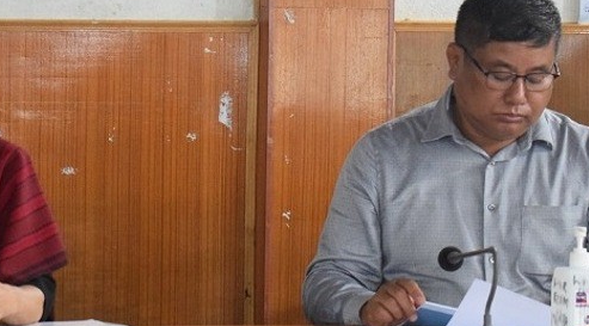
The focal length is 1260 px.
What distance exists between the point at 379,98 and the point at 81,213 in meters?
1.05

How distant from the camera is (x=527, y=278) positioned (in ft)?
9.19

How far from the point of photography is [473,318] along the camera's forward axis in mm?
2243

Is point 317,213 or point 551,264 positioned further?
point 317,213

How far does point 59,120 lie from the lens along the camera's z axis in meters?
4.10

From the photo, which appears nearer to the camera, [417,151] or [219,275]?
[417,151]

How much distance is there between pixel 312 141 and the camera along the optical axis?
4.09 meters

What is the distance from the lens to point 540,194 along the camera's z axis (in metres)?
2.85

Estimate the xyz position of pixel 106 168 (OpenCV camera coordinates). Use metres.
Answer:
(-0.62, 0.02, 4.14)

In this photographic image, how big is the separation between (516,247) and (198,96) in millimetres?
1640

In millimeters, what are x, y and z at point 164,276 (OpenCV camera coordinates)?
(-438, 381, 4215)

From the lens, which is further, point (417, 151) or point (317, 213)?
point (317, 213)

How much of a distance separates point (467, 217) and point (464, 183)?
0.27 ft

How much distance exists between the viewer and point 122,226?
4.17 meters

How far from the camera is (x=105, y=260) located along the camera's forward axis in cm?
418

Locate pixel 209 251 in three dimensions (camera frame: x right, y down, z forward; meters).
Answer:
(-0.29, 0.30, 4.23)

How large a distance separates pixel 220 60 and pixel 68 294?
0.93 meters

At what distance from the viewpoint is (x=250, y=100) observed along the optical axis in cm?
419

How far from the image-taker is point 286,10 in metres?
4.02

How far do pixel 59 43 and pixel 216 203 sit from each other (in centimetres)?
74

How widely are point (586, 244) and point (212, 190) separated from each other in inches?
65.1
